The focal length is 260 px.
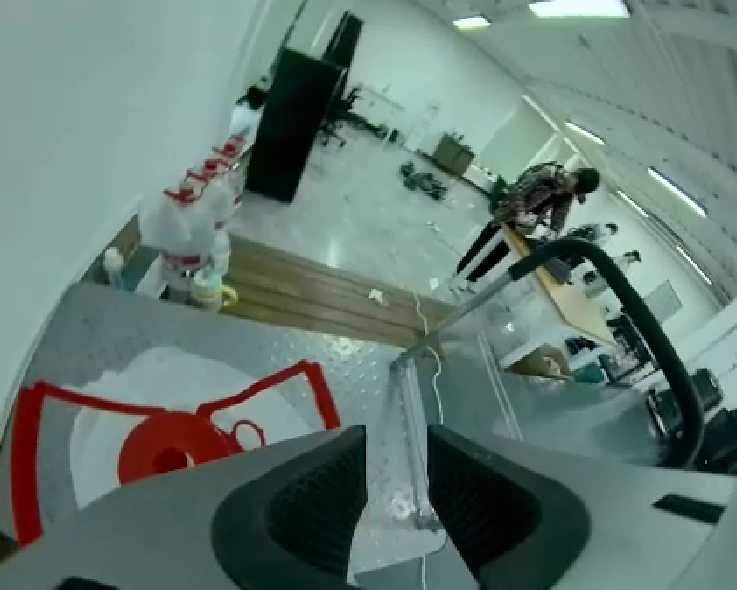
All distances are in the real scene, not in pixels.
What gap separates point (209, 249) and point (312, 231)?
36.72 inches

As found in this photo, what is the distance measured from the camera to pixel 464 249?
10.115 ft

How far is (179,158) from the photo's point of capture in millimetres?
989

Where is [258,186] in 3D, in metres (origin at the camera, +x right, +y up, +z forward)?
(-0.853, 0.832, 1.905)

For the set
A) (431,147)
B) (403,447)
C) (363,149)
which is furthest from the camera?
(431,147)

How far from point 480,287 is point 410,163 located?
2.69 metres

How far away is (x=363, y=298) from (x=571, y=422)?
1.71 m

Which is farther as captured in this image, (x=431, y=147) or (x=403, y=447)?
(x=431, y=147)

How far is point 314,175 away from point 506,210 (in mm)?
1882

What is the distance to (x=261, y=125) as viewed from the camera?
1.59m

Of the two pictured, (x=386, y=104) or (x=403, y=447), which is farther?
(x=386, y=104)

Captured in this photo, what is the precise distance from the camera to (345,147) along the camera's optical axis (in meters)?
3.62

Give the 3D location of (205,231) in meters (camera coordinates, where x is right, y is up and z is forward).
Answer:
(-0.704, 0.273, 1.051)

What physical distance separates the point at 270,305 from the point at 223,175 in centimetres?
66.7

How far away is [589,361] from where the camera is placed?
1748mm

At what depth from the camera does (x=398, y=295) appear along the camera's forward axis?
5.797ft

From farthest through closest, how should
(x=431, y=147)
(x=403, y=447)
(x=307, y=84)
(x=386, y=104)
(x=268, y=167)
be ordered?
(x=431, y=147)
(x=386, y=104)
(x=268, y=167)
(x=307, y=84)
(x=403, y=447)

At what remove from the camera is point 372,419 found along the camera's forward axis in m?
0.70

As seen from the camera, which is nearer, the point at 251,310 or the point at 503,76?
the point at 251,310

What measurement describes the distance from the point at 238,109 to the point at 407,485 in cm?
278.3

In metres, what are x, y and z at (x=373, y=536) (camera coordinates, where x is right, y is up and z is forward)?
(0.000, -0.579, 0.498)

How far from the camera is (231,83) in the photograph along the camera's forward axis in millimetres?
1172

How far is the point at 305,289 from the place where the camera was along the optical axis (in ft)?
4.54
